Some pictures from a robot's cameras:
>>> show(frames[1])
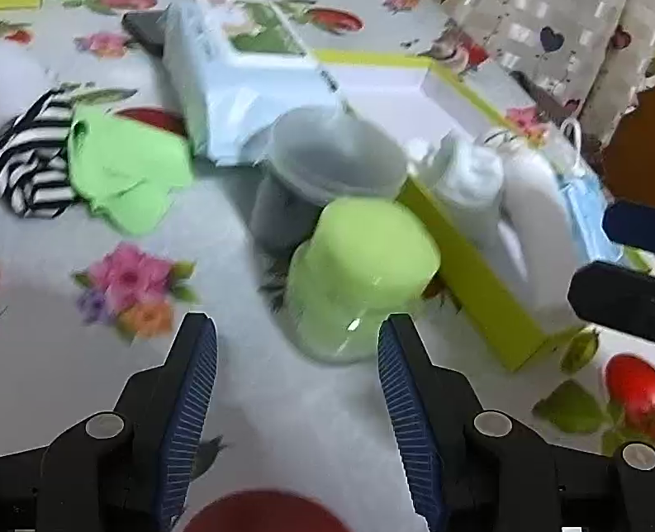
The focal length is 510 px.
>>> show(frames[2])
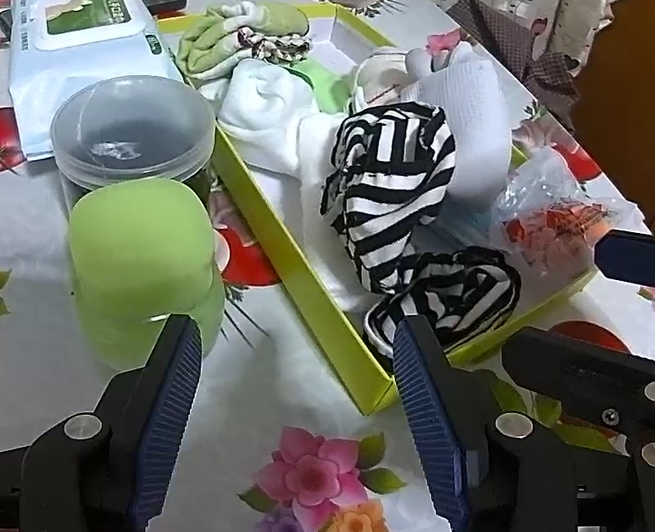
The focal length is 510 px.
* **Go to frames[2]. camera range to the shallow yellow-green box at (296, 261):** 202mm
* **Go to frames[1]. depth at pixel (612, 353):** 292mm
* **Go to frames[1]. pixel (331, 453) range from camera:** 198mm
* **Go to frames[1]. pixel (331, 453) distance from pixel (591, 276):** 121mm
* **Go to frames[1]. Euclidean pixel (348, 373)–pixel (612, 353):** 187mm
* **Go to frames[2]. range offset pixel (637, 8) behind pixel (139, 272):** 617mm
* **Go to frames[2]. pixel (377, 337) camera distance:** 190mm
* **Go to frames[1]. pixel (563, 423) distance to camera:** 242mm
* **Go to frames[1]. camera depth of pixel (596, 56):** 826mm
